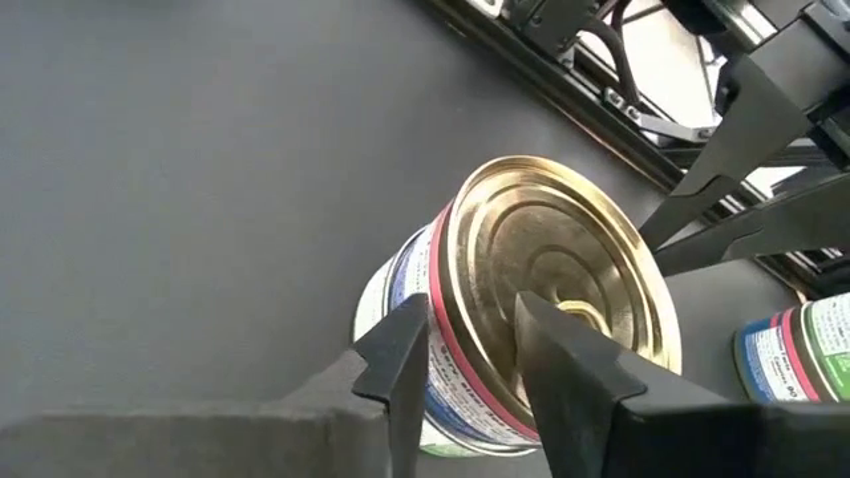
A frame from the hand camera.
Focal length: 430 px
Prompt: To center the tin @ (529, 233) on the gripper's axis, what sideways and vertical motion is required?
Response: Right 2cm, up 1cm

Prompt: How much further along its pointing direction must the tool tip go to reach the level of the tin @ (529, 233)?
Response: 3cm

